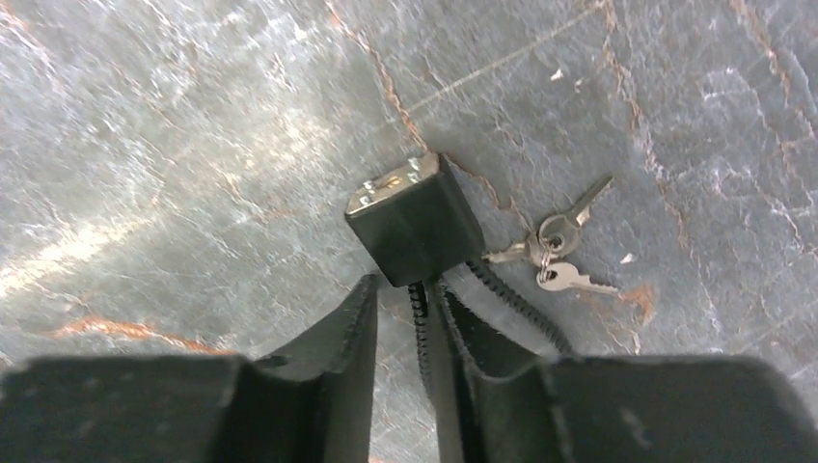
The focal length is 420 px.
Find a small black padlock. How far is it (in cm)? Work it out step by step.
Pixel: (410, 216)
Edge pixels: (388, 174), (439, 274)
Apparent span = √((439 − 388)² + (274 − 174)²) = 112 px
Physical span ≈ 3.4 cm
Depth = focal length × physical span ÷ apparent span = 420 × 3.4 ÷ 112 = 12.8 cm
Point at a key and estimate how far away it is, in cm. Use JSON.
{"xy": [558, 277], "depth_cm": 15.1}
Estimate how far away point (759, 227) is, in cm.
14.7
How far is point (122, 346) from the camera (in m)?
0.163
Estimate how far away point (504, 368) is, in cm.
6.8
